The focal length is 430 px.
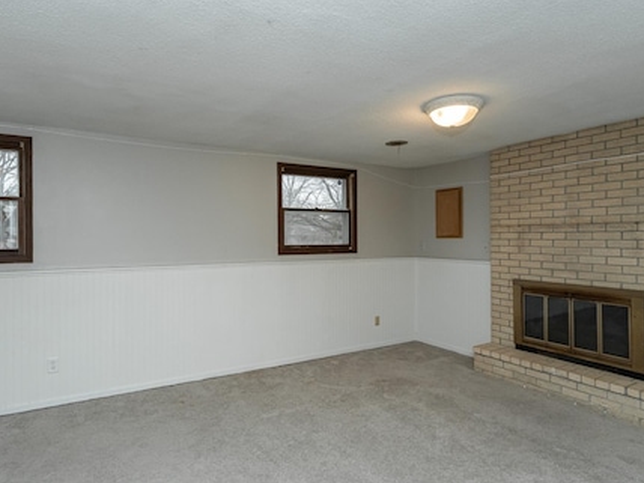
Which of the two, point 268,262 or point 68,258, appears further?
point 268,262

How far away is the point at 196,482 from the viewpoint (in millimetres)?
2440

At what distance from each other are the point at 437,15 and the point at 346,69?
2.19 feet

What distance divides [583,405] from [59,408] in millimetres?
4324

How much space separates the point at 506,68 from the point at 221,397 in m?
3.26

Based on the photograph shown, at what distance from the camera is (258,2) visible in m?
1.71

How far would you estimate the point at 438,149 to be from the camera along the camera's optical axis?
15.5 ft

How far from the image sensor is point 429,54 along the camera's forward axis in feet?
7.49

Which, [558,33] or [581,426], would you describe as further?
[581,426]

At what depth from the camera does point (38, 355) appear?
3.45m

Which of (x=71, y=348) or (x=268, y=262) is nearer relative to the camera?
(x=71, y=348)

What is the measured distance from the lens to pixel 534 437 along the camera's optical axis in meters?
3.14

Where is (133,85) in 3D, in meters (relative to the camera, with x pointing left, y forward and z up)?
(1.17, 2.58, 0.96)

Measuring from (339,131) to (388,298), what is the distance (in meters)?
2.57

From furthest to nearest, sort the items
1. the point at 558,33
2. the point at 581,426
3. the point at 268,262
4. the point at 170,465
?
1. the point at 268,262
2. the point at 581,426
3. the point at 170,465
4. the point at 558,33

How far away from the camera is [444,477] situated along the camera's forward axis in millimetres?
2580

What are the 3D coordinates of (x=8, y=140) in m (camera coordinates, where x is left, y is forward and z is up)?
(2.57, 3.34, 0.83)

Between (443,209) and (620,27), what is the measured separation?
3496 mm

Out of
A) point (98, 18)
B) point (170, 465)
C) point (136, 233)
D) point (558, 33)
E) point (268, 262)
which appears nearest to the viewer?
point (98, 18)

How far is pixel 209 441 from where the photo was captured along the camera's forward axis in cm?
293

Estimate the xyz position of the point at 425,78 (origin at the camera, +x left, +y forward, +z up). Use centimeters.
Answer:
(-60, 263, 96)

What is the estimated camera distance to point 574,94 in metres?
3.01

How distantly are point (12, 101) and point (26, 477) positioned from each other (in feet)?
7.91
